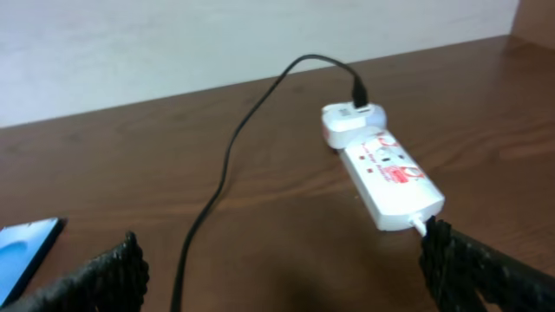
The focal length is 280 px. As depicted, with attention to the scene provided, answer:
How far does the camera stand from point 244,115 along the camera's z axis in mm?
471

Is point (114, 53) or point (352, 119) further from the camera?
point (114, 53)

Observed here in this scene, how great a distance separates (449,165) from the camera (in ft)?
1.019

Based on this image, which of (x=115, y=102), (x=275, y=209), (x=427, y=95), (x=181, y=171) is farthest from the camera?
(x=115, y=102)

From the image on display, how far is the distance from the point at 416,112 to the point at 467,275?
1.249 ft

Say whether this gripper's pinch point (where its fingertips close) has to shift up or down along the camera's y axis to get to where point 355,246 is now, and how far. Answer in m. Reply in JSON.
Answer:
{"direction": "down", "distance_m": 0.047}

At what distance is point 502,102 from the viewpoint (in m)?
0.392

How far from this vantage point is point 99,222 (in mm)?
323

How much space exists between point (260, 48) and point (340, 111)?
11.68 inches

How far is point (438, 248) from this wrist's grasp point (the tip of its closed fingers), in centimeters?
5.0

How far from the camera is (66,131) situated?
528mm

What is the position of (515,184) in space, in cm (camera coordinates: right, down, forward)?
(24.0, 3.0, 27.8)

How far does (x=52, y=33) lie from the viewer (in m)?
0.499

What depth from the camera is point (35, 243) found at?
0.998 ft

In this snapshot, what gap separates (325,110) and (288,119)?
114 mm

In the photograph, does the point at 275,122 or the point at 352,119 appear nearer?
the point at 352,119

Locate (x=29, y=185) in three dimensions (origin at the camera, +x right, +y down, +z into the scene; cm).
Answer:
(-35.5, 4.4, 40.4)

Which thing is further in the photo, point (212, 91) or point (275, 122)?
point (212, 91)

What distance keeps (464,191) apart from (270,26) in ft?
1.396

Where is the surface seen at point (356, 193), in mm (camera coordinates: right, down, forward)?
(87, 42, 299)

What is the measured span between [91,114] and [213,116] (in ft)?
0.929

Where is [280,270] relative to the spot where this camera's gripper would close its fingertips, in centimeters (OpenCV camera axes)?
(0.5, 6.6, 14.8)

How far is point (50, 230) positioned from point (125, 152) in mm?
150

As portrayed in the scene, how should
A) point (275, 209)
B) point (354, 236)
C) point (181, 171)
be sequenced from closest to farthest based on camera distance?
point (354, 236) < point (275, 209) < point (181, 171)

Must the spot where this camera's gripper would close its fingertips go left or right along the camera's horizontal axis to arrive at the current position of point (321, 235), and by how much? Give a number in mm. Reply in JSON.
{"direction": "right", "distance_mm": 44}

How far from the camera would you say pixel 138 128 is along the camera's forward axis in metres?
0.490

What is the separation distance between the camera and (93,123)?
537mm
